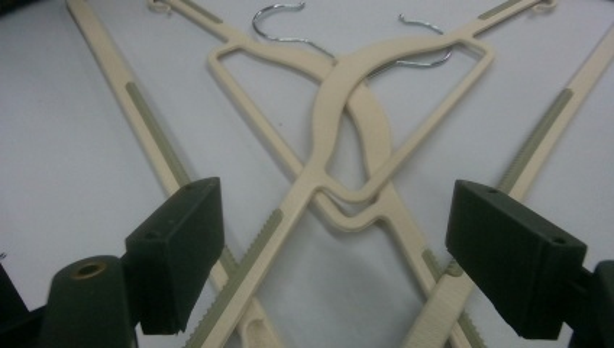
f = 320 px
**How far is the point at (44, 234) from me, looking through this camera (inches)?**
6.1

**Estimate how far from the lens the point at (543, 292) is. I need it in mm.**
67

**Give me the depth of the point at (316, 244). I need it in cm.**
15.2

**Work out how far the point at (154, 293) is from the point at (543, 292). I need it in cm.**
8.3

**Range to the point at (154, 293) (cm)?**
6.6

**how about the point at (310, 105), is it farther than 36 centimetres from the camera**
nope

